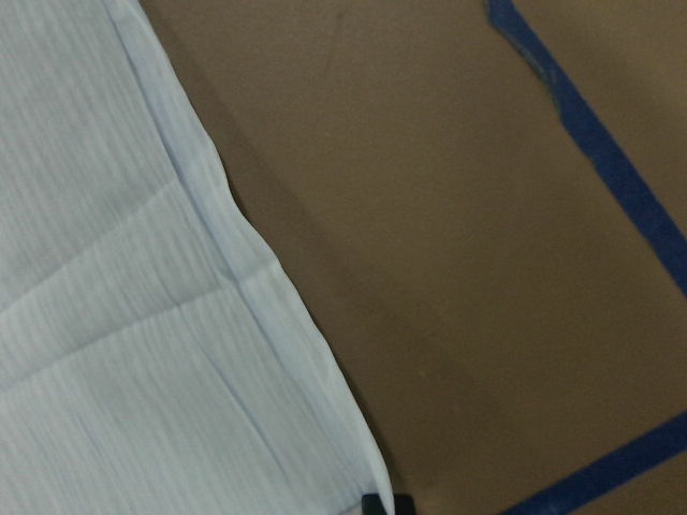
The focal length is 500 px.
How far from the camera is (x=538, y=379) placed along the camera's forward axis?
162 mm

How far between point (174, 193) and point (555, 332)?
5.63 inches

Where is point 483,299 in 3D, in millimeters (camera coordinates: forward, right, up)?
(166, 46, -15)

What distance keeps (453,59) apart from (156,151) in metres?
0.11

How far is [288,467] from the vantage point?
0.576ft

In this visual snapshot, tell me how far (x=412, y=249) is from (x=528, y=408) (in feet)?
0.21

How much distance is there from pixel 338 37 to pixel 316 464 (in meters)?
0.15

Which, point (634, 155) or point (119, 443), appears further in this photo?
point (119, 443)

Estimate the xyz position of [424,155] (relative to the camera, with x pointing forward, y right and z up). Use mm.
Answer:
(171, 27, 35)

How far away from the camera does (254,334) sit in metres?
0.18

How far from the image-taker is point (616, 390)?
0.16m

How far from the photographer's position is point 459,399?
166 mm

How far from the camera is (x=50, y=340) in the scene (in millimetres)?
194

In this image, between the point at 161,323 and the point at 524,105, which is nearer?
the point at 524,105

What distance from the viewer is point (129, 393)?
0.614ft

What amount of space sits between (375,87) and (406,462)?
0.428 ft

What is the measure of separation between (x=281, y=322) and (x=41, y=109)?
13.1 cm

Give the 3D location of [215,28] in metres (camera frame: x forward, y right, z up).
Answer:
(0.187, -0.049, 0.086)

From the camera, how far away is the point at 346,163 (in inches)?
6.92

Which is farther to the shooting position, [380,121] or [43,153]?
[43,153]

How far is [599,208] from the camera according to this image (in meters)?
0.16
